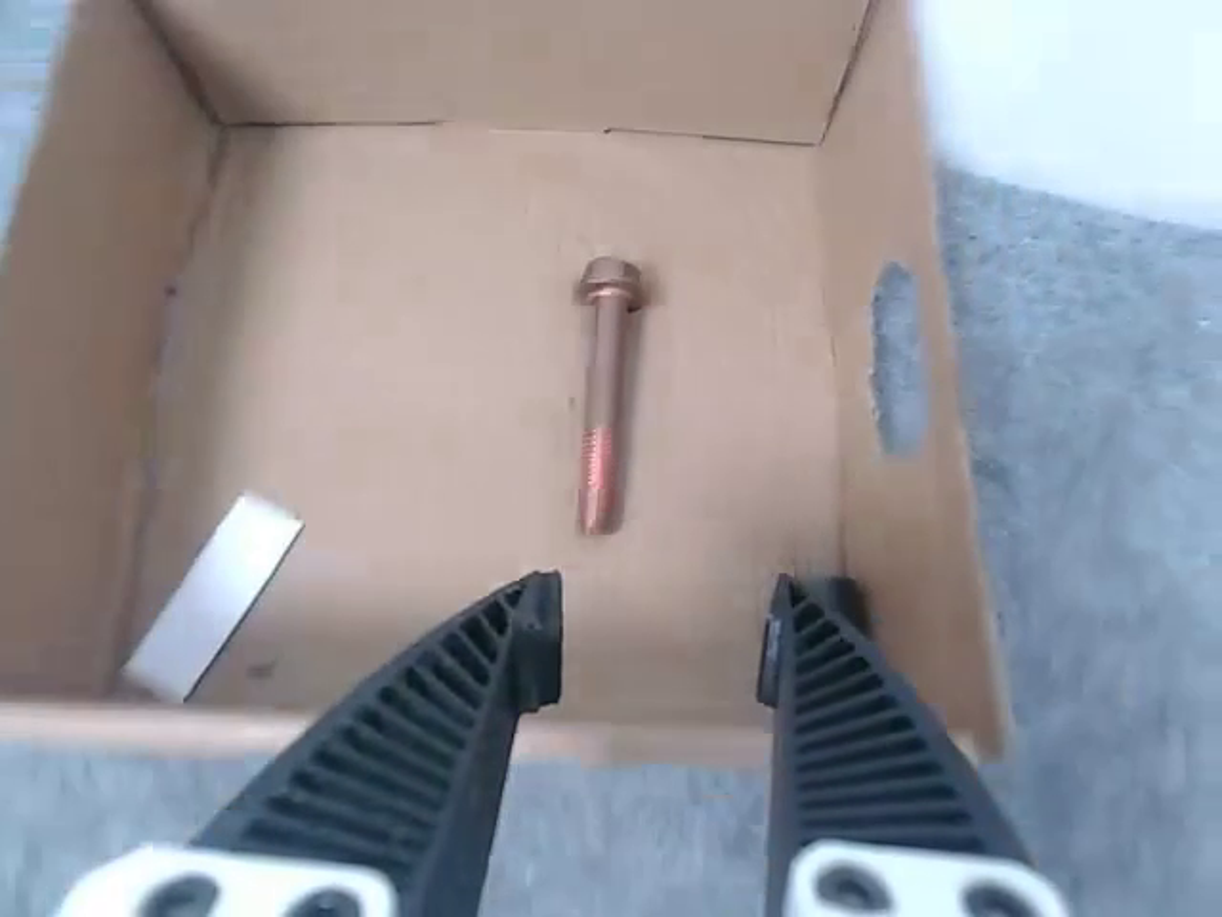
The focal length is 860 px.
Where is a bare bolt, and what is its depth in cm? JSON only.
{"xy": [606, 394], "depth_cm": 21.9}
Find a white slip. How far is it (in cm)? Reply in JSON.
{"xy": [216, 595], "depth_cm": 21.0}
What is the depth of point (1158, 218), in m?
0.262
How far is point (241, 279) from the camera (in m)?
0.235
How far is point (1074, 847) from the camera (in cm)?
20.3
